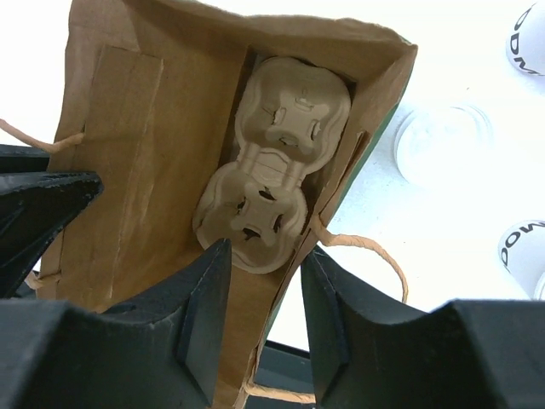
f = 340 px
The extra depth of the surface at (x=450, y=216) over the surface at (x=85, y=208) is twenty-two centimetres.
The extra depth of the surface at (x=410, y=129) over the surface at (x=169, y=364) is twenty-eight centimetres.
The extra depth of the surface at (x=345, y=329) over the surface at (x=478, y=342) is three centimetres.
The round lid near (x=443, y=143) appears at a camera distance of thirty-four centimetres.
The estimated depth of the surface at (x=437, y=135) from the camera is thirty-four centimetres.
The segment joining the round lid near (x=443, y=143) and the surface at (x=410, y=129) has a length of four centimetres.
